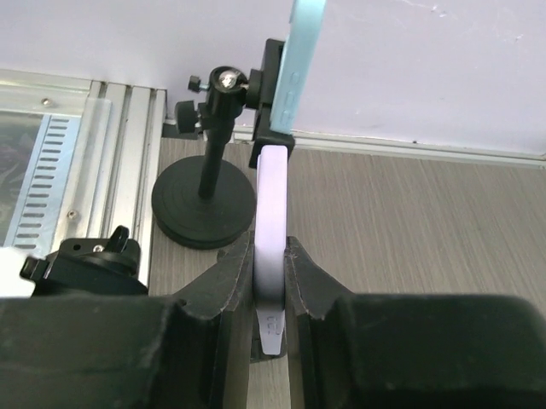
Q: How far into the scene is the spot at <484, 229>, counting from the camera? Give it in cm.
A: 45.2cm
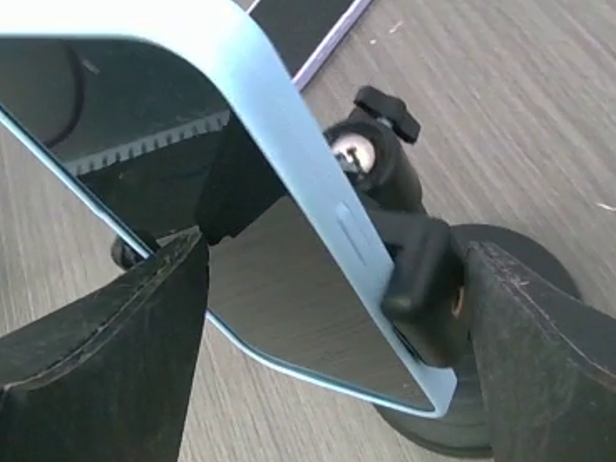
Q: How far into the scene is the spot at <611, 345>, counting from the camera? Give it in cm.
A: 8.4cm
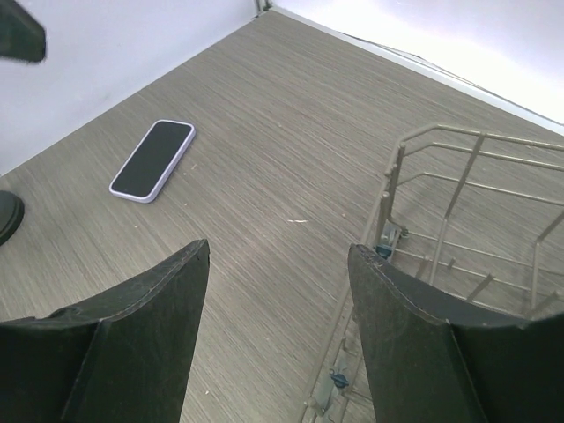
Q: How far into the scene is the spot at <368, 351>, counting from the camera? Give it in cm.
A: 11.5cm
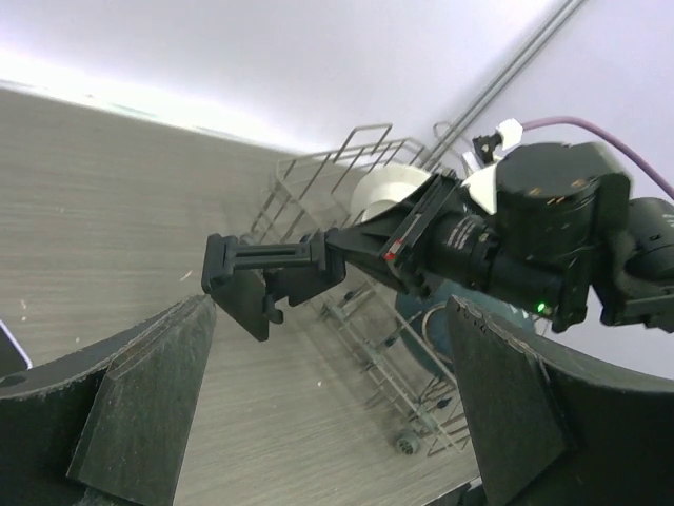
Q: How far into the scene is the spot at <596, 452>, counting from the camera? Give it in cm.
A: 6.6cm
